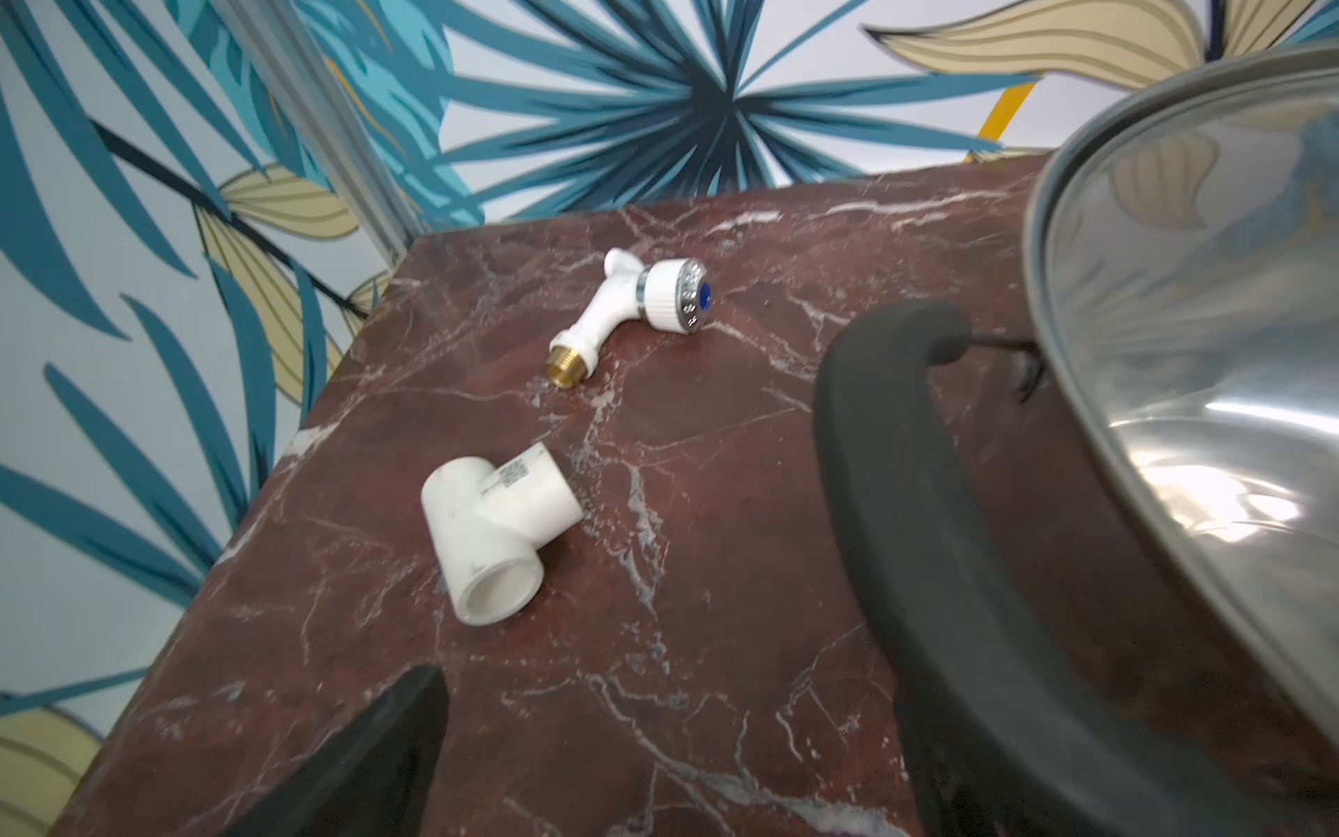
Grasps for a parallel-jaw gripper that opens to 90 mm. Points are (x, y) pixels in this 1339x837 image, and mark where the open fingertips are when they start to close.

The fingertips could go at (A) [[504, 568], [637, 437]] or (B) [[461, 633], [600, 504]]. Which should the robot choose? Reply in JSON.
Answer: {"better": "B", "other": "finger_hits_object"}

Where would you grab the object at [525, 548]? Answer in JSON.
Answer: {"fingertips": [[437, 604], [584, 467]]}

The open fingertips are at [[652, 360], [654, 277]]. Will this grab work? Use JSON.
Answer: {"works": true}

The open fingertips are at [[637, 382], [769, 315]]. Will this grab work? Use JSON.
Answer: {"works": false, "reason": "misses"}

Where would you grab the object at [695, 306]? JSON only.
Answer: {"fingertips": [[655, 347], [716, 294]]}

